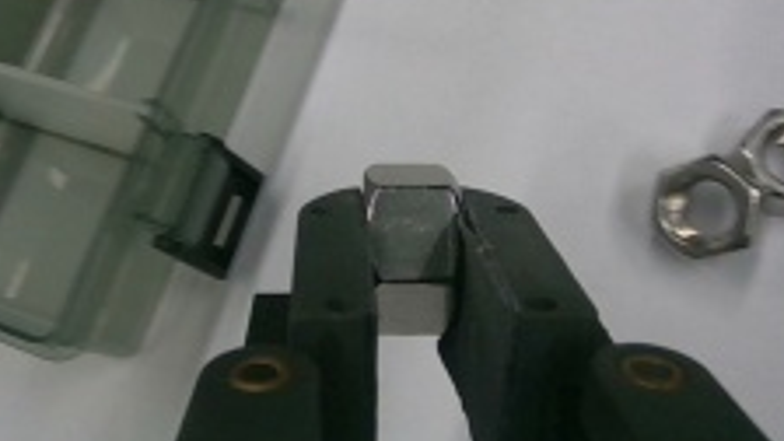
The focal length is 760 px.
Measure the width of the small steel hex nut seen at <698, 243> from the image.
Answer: 20 millimetres or so.
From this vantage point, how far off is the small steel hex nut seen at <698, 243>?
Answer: Roughly 162 millimetres.
